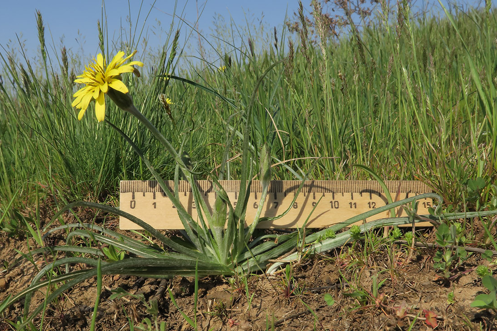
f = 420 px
**Let me know the length of the small green seedling seen at (448, 252).
[A] 0.003 m
[B] 0.013 m
[C] 0.007 m
[D] 0.025 m**
D

**What's the grasp width for the wooden ruler seen at (276, 202)?
[A] 0.012 m
[B] 0.024 m
[C] 0.006 m
[D] 0.049 m**
B

**Longest side of the wooden ruler seen at (276, 202) — how long?
[A] 0.083 m
[B] 0.175 m**
B

